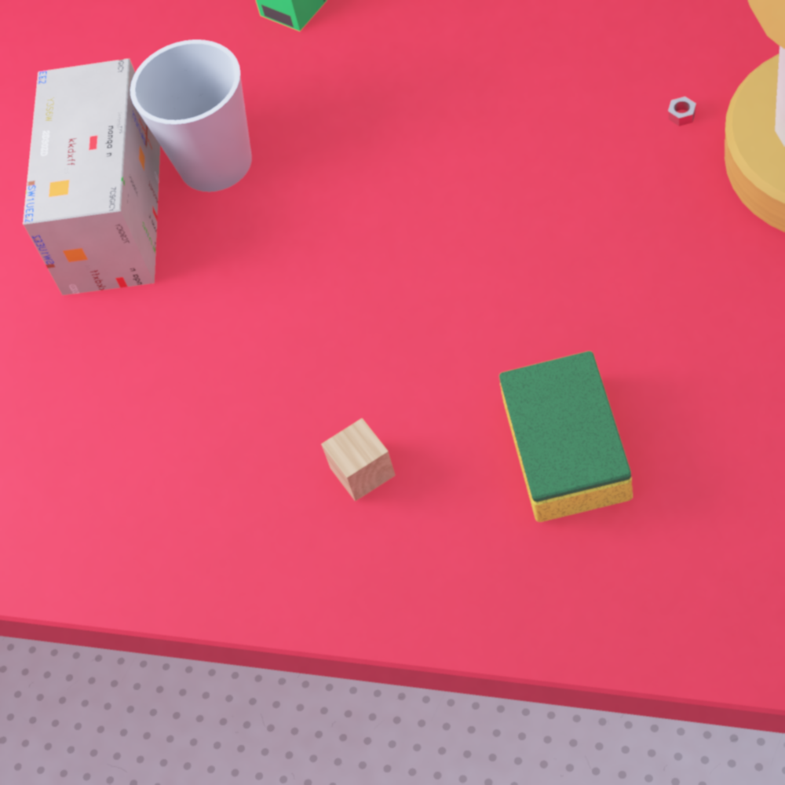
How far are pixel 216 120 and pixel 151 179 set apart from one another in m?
0.080

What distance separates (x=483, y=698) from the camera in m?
1.637

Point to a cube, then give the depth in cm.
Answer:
(359, 459), 93.7 cm

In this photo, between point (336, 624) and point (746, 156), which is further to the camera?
point (746, 156)

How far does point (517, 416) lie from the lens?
3.061 feet

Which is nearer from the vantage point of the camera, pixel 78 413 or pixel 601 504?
pixel 601 504

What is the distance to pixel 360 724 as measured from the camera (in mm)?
1642

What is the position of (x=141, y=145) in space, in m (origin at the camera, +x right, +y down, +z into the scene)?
(-0.164, -0.162, 1.075)

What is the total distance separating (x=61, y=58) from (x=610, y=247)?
0.438 meters

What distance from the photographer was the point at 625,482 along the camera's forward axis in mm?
908

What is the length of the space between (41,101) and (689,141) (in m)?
0.420

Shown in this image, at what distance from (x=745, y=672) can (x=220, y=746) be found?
35.12 inches

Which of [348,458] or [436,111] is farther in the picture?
[436,111]

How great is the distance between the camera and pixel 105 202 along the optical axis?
39.64 inches

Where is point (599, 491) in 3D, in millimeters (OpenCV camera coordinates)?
(115, 55, 910)

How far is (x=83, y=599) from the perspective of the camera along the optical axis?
3.110 ft

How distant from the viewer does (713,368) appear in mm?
966

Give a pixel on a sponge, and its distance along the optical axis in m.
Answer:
[566, 436], 0.921 m

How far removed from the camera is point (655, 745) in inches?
62.35
